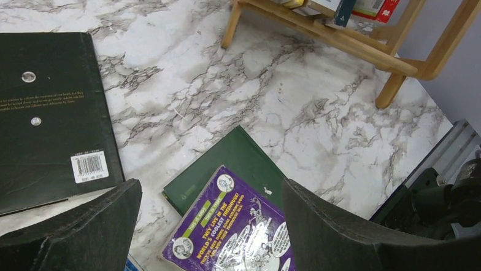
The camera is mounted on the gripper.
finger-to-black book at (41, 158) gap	23.7 centimetres.
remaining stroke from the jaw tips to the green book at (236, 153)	15.9 centimetres.
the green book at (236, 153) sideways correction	Right 2.7 centimetres.
